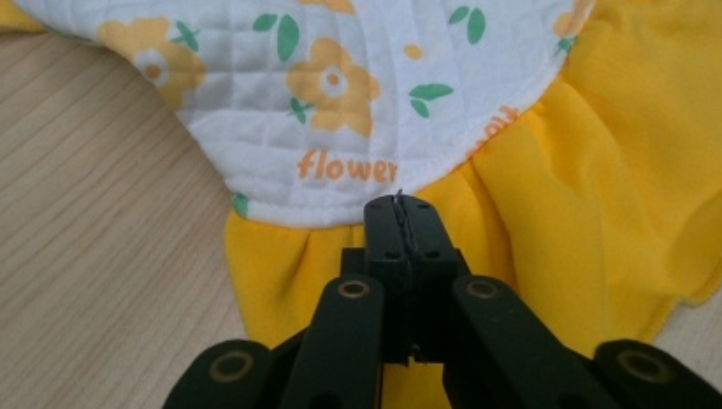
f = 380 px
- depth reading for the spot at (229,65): 0.112 m
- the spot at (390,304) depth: 0.078 m
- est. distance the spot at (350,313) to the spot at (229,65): 0.084 m
